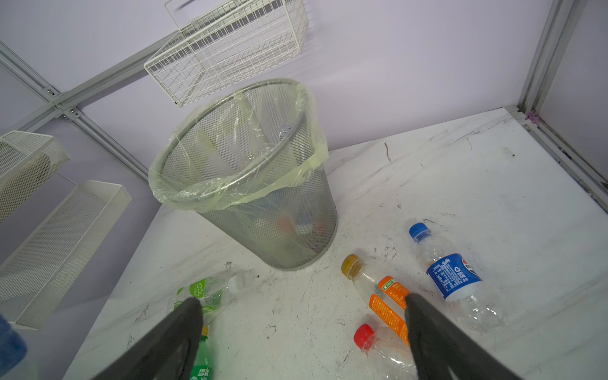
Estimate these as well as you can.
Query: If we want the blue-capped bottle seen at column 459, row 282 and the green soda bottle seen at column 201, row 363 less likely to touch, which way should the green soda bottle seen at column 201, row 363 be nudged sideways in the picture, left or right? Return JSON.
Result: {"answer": "left"}
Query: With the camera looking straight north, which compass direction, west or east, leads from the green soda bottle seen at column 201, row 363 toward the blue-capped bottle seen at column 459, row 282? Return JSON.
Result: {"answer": "east"}
